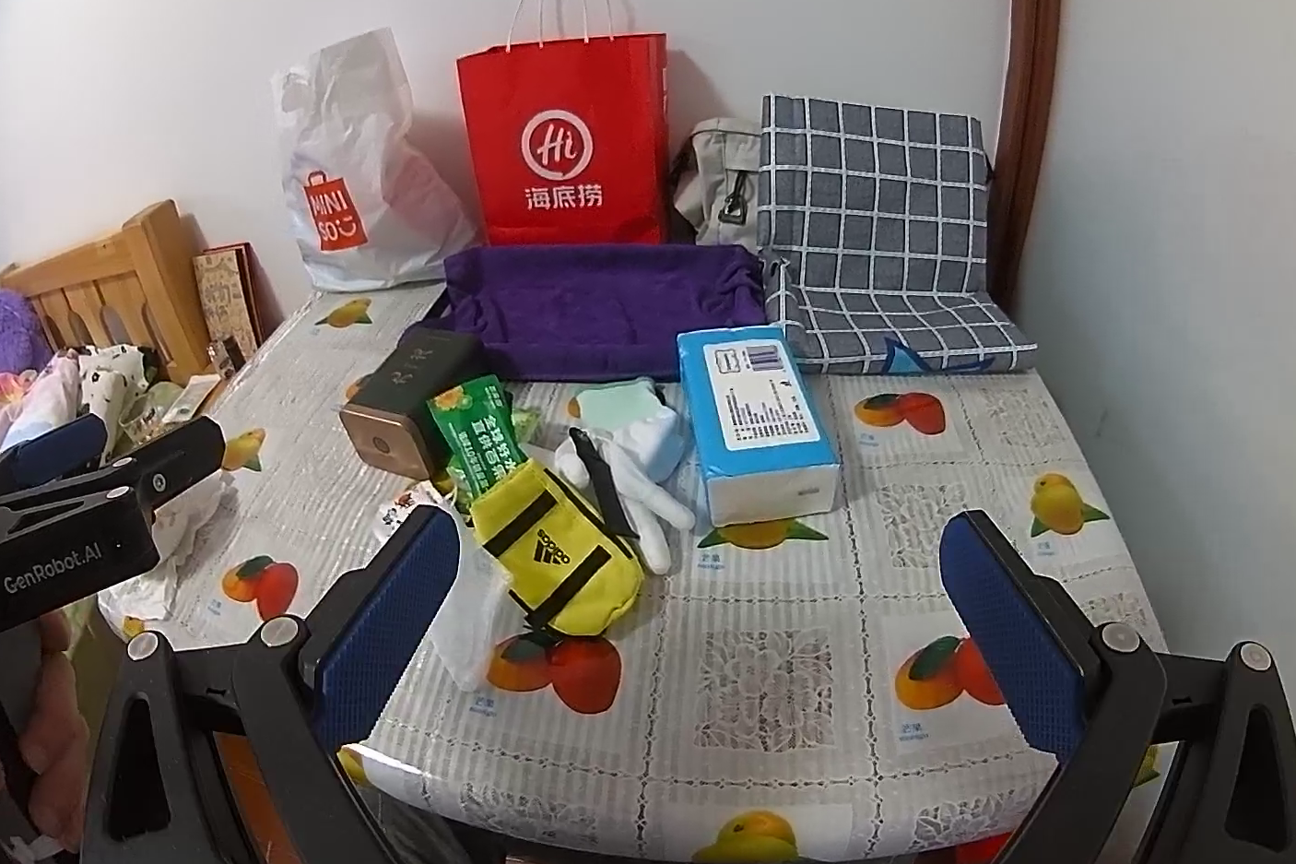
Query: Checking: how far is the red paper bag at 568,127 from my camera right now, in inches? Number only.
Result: 23.6
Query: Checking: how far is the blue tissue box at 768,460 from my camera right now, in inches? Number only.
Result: 14.1
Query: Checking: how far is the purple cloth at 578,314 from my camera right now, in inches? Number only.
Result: 23.5
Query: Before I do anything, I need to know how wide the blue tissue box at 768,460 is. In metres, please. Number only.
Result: 0.086
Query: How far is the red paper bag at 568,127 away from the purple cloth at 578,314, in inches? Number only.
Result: 8.5
